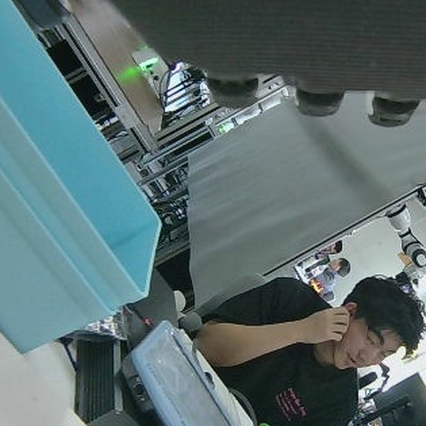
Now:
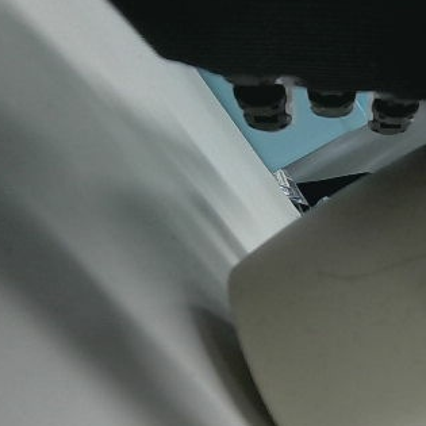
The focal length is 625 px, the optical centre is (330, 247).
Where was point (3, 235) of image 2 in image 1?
out of view
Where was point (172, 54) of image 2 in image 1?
on the gripper
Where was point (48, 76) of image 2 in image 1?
out of view
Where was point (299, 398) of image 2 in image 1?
out of view
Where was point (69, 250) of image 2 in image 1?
out of view
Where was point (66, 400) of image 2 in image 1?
out of view
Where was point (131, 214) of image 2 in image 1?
out of view
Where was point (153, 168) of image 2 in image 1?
out of view
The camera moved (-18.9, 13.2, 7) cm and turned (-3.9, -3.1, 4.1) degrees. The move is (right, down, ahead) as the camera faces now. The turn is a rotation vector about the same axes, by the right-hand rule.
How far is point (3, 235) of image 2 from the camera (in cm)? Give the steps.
Match in image 1: out of view, so can't triangulate
Estimated depth ≈ 10.2 cm
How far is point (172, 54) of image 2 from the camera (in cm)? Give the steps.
Match in image 1: it moves with the camera, so can't triangulate
Estimated depth ≈ 8.8 cm
